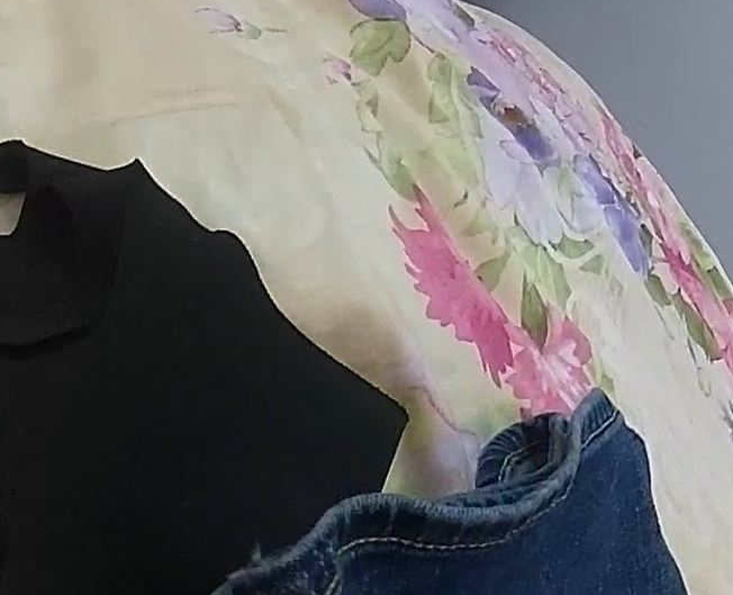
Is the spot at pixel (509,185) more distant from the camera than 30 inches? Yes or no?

no

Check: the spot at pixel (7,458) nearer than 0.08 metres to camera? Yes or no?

no

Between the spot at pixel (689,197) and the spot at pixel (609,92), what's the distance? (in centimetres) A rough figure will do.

Straight line: 33 centimetres.

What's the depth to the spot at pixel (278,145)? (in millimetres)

I'd say 238 millimetres.

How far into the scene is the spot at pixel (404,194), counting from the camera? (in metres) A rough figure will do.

Approximately 0.29 metres.

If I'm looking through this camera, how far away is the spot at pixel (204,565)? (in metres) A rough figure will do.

Around 0.13 metres.

